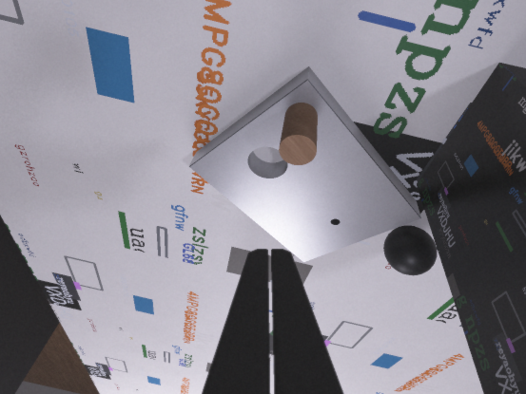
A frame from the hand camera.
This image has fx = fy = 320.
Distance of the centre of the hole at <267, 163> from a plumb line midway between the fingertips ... 6 centimetres
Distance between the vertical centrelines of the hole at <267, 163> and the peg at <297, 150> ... 4 centimetres
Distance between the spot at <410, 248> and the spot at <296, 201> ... 9 centimetres
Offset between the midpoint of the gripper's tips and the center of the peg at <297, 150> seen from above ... 2 centimetres
